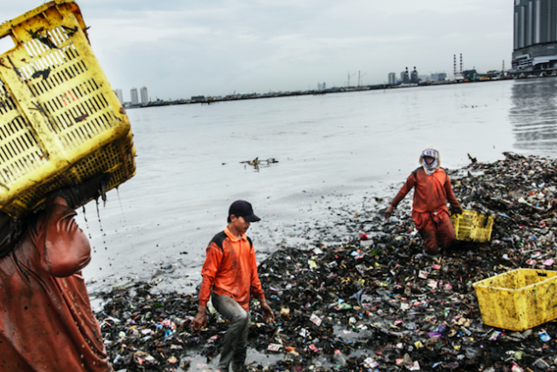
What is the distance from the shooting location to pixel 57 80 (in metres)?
1.83

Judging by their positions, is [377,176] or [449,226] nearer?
[449,226]

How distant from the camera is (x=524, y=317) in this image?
18.0 ft

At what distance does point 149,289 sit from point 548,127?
26.6 m

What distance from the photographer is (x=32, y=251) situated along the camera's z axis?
2043 millimetres

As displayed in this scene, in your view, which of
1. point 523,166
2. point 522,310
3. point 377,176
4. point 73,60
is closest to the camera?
point 73,60

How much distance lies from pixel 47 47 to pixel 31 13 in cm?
14

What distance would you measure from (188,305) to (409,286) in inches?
126

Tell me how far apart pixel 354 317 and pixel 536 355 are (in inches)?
79.5

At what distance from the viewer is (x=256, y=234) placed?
34.9ft

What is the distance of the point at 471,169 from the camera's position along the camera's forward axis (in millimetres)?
16154

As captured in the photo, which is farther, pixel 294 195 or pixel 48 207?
pixel 294 195

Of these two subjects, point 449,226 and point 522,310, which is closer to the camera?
point 522,310

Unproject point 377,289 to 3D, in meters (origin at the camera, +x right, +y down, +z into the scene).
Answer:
(1.42, 1.52, 7.15)

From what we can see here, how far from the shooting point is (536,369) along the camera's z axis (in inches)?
194

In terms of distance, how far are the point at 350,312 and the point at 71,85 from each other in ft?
17.7

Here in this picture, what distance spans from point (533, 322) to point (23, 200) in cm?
550

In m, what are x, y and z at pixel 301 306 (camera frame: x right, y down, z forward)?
(0.30, 1.68, 6.68)

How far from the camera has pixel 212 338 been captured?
19.5ft

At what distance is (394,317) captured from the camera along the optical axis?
20.7ft

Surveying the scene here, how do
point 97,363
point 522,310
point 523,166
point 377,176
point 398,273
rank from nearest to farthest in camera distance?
point 97,363 → point 522,310 → point 398,273 → point 523,166 → point 377,176

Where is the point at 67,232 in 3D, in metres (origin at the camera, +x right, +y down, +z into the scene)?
(-0.87, 0.19, 1.89)

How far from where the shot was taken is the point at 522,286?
6248 mm
